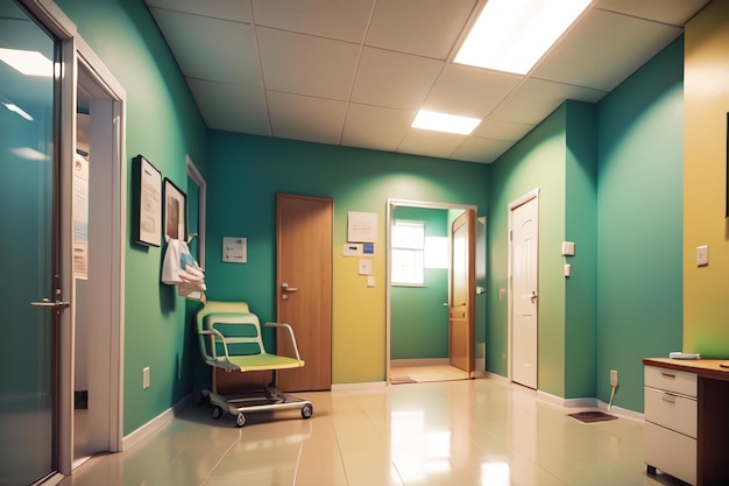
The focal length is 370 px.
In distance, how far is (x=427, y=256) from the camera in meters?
6.06

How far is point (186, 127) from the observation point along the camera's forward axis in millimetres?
3182

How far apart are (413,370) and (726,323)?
12.3 ft

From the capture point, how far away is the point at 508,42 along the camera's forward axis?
261 cm

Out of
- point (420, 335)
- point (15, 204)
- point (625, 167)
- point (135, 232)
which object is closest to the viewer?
point (15, 204)

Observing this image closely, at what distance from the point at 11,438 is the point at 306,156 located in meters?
3.42

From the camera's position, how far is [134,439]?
7.24 feet

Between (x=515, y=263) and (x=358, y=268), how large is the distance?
69.9 inches

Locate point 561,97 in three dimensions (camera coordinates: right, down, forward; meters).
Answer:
(1.76, -1.30, 3.32)

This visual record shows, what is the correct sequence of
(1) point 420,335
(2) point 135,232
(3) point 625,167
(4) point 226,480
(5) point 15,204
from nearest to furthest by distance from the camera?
(5) point 15,204, (4) point 226,480, (2) point 135,232, (3) point 625,167, (1) point 420,335

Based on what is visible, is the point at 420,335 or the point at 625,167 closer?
the point at 625,167

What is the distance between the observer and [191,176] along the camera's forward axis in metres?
3.57

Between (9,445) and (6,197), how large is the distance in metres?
0.91

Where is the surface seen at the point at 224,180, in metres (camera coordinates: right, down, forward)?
(-1.51, -0.68, 4.01)

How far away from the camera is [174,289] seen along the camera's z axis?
287 cm

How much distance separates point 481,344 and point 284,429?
291 cm

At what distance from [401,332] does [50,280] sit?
474cm

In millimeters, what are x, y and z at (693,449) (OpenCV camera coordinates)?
(1577, 988, 1782)

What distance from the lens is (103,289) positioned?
6.62 feet

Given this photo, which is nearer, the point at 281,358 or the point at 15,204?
the point at 15,204

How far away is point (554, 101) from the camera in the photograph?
3393 millimetres

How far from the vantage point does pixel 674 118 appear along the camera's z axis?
8.61 ft

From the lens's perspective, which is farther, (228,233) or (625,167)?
(228,233)
